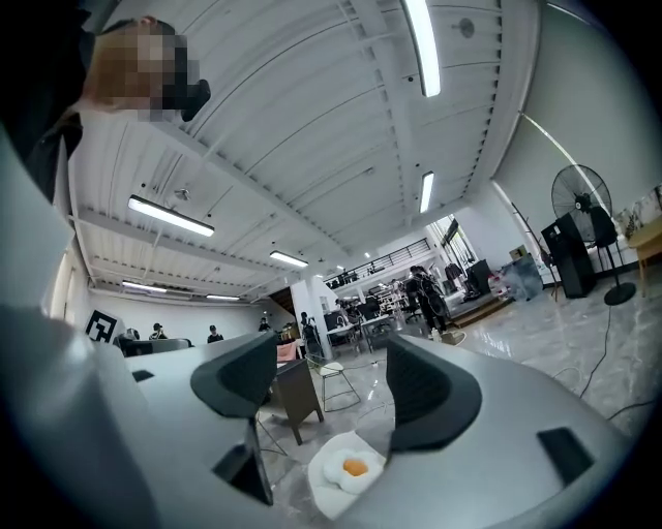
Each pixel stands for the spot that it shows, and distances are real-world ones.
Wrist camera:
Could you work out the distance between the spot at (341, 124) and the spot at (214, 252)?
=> About 312.9 cm apart.
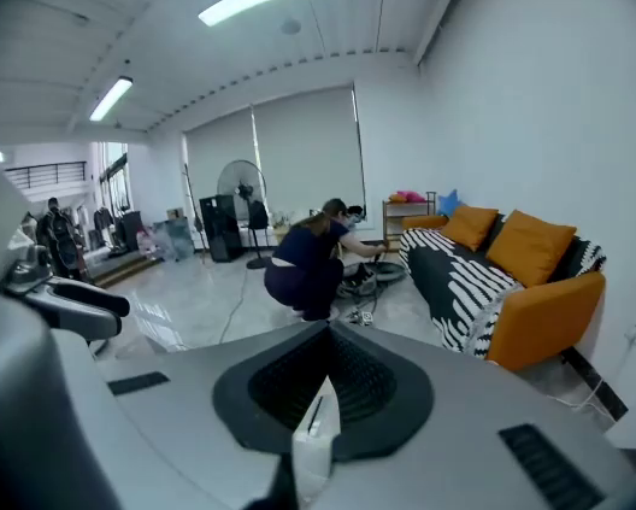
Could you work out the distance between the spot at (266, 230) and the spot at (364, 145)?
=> About 205.4 cm apart.
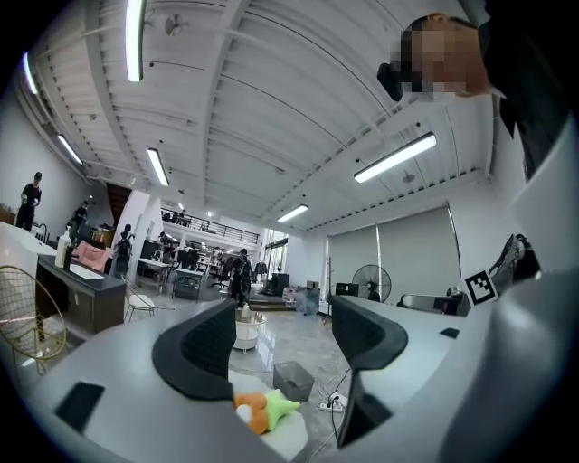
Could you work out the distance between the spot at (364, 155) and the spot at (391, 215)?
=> About 177.0 cm apart.
